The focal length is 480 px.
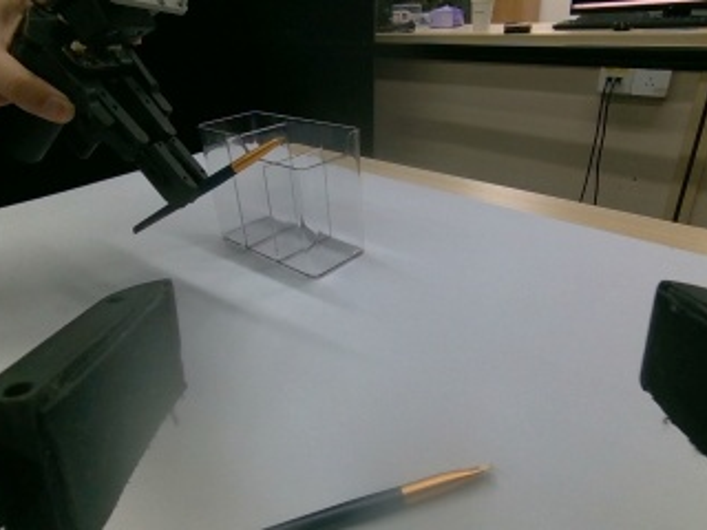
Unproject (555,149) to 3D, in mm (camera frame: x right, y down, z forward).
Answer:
(636, -365, 1487)

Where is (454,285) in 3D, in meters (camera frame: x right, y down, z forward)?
(0.072, 0.015, 0.342)

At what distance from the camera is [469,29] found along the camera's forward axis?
1.664 metres

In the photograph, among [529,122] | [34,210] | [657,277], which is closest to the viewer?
[657,277]

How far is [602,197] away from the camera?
1467 millimetres

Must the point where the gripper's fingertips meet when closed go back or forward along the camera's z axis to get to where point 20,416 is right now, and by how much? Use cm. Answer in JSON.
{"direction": "back", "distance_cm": 5.9}

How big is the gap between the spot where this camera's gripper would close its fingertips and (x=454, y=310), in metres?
0.213

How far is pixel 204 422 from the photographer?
0.800 feet

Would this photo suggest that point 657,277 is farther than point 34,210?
No

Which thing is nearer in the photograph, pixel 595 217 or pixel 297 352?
pixel 297 352

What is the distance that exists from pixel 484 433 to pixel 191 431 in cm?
14.4

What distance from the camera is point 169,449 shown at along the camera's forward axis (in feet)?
0.757

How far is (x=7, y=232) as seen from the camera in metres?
0.477

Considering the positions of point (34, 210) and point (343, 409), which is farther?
point (34, 210)

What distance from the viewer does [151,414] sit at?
0.254 feet

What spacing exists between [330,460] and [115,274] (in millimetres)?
259

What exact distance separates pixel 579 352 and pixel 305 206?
20.0 cm

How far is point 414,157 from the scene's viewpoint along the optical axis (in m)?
1.848

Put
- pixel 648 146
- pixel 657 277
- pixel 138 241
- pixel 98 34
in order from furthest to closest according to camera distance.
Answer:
pixel 648 146
pixel 138 241
pixel 657 277
pixel 98 34

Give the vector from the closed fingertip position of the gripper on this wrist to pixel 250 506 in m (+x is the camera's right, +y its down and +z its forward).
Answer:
(-0.055, 0.095, 0.090)

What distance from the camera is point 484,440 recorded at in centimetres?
22.3

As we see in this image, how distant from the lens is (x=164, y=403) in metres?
0.082

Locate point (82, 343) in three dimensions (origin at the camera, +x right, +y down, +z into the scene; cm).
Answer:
(-3.6, 1.0, 6.5)

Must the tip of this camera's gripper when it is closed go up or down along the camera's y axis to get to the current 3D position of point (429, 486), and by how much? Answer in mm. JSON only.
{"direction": "down", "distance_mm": 85}

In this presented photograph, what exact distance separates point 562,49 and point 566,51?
11mm

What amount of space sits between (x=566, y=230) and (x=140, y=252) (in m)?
0.368

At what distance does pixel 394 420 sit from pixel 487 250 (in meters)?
0.192
